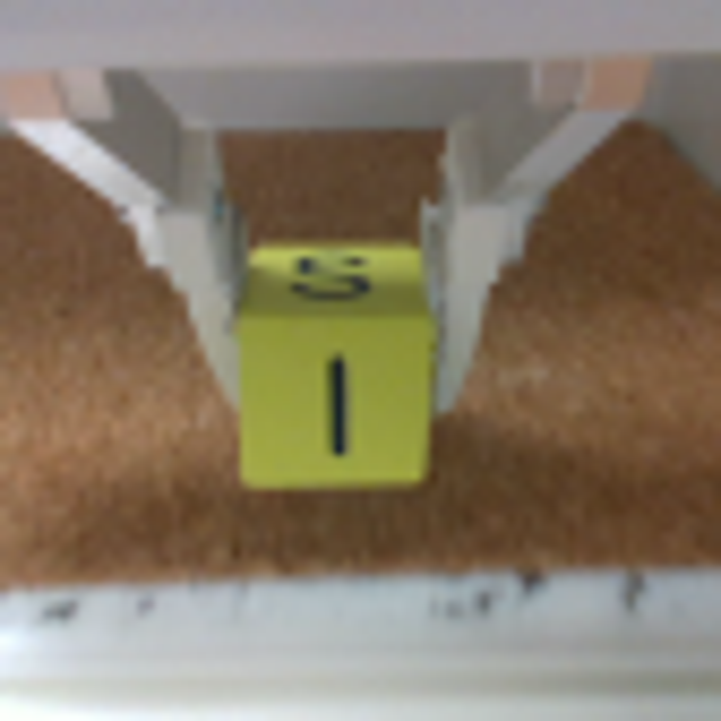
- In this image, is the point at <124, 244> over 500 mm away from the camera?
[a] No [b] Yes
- a
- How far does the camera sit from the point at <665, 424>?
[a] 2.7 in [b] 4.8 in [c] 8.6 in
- c
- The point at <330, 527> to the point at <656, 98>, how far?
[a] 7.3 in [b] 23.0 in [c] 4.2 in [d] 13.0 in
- d
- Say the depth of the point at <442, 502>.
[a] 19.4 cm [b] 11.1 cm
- a
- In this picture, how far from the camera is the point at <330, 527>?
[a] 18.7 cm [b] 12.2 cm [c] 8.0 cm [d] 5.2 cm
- a
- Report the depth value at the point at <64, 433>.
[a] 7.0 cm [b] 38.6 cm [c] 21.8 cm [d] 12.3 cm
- c
